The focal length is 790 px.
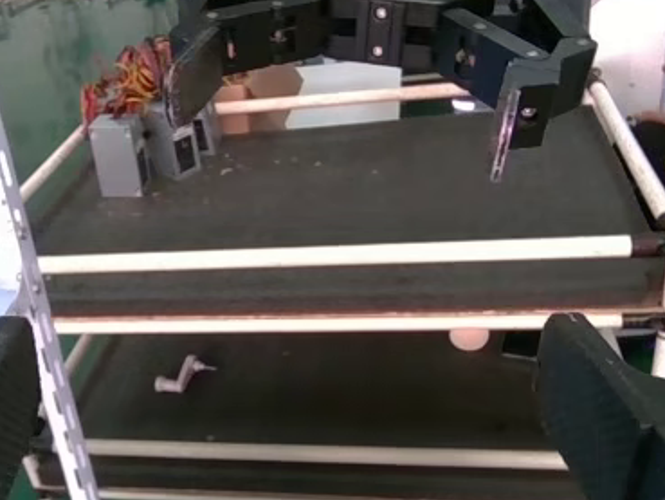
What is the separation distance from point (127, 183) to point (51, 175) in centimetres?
19.8

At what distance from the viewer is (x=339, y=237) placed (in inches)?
50.23

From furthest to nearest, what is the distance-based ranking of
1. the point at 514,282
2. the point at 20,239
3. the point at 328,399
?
the point at 328,399 > the point at 514,282 > the point at 20,239

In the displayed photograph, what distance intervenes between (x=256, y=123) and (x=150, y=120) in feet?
1.17

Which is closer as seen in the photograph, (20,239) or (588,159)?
(20,239)

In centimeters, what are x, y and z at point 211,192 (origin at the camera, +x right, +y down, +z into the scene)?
(-23.7, -11.1, 151.5)

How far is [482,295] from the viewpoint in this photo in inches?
45.11

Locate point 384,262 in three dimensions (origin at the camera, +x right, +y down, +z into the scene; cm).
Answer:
(7.3, 2.0, 117.5)

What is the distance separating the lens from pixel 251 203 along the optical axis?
1.45 m

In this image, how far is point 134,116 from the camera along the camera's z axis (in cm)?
152.1

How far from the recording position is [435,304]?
3.728 feet

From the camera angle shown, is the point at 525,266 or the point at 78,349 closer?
the point at 525,266

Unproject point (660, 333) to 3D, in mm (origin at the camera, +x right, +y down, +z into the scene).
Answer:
(467, 122, 1183)

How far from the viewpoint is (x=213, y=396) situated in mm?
1487

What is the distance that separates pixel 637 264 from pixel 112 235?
33.53 inches

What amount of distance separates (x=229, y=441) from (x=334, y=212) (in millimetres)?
449

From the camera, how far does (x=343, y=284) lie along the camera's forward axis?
1.16 meters

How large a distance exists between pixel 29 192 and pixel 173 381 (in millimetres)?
458

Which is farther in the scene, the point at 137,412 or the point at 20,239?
the point at 137,412

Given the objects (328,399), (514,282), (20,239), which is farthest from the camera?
(328,399)

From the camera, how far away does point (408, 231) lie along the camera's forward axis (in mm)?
1267

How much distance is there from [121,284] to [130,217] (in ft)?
0.88

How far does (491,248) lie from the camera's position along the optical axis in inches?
45.20
